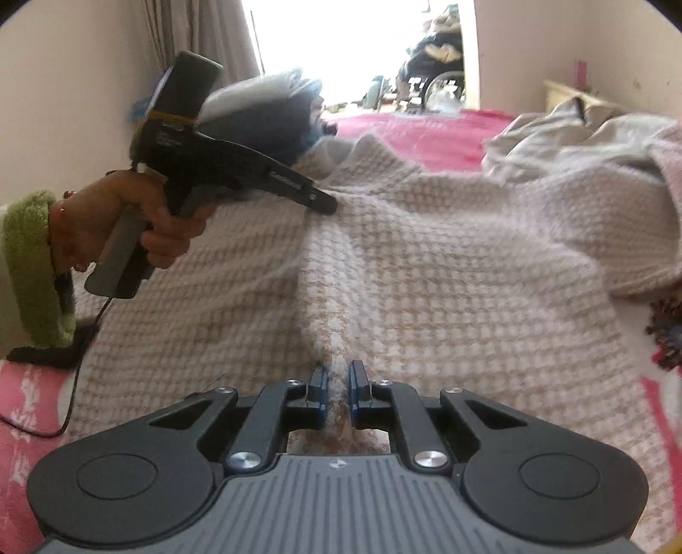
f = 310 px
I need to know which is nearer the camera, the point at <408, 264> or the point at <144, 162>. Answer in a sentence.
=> The point at <144, 162> is the nearer one.
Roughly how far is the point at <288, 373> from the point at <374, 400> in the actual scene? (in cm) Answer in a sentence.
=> That's roughly 11.9 centimeters.
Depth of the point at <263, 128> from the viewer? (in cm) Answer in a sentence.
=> Its depth is about 38.2 centimeters.
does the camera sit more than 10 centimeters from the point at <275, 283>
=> yep
